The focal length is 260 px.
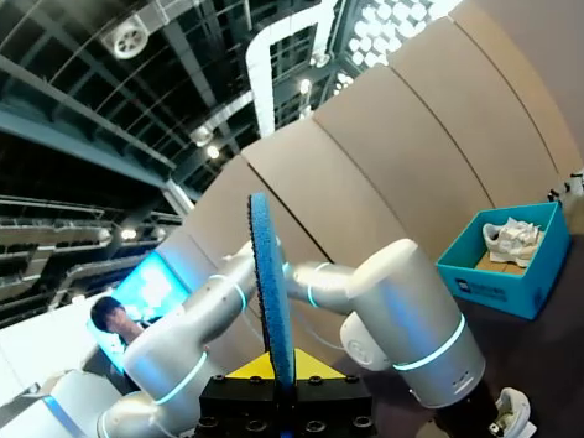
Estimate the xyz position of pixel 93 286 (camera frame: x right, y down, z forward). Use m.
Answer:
(-5.569, 1.674, 5.555)

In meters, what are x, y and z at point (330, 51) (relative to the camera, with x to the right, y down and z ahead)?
(0.981, -4.284, 5.562)

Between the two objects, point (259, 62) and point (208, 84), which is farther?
point (208, 84)

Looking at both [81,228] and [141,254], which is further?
[141,254]

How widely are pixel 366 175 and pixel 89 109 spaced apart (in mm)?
4354

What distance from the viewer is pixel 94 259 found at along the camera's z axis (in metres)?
5.584

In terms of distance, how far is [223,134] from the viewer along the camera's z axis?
6299mm

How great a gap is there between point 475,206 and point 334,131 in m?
1.315

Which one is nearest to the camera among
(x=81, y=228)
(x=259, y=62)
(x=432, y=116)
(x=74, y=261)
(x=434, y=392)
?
(x=434, y=392)

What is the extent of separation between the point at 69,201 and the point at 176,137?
9.736 ft

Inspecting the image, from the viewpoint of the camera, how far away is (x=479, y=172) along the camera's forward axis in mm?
1717

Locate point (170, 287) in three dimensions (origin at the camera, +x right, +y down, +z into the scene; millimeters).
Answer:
(-918, 494, 1755)

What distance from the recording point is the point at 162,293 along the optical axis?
5.715ft

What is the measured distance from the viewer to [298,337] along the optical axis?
182.5 centimetres

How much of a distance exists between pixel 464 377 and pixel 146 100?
218.41 inches

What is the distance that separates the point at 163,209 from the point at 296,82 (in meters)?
4.881

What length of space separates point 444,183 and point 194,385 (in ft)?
6.937

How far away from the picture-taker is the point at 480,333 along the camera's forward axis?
1.664 ft

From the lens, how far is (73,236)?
4.751 m

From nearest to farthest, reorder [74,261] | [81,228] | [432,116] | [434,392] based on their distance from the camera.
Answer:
[434,392]
[432,116]
[81,228]
[74,261]

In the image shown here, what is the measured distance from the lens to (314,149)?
6.256 feet

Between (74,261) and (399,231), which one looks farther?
(74,261)

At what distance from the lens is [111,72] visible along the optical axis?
9.465ft
